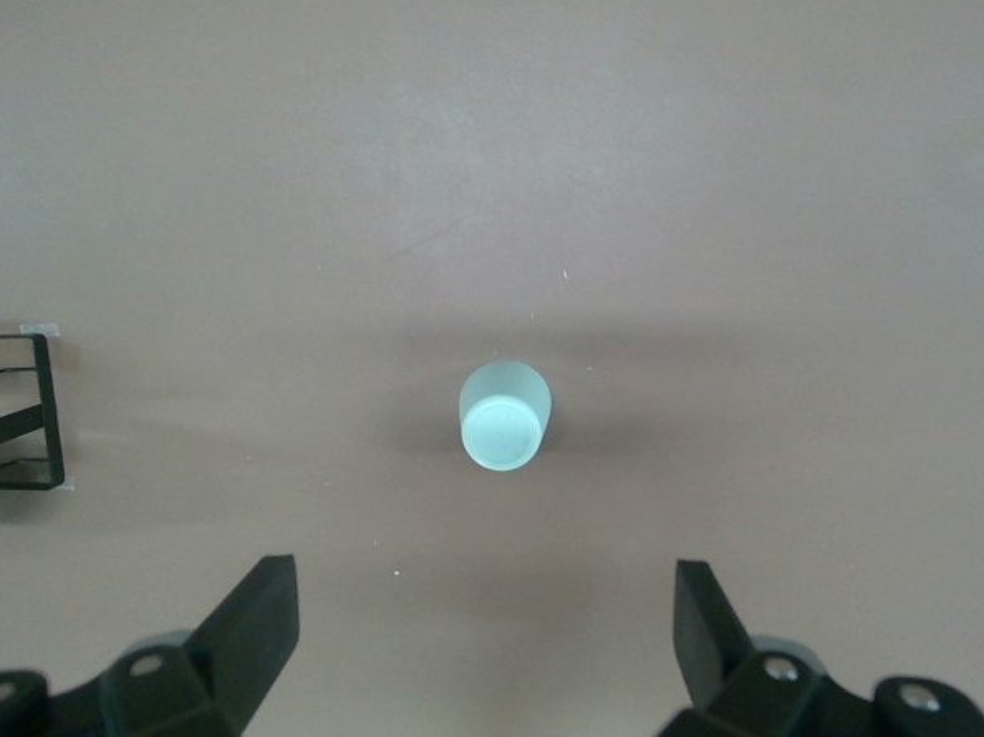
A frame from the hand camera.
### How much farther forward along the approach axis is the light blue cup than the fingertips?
284mm.

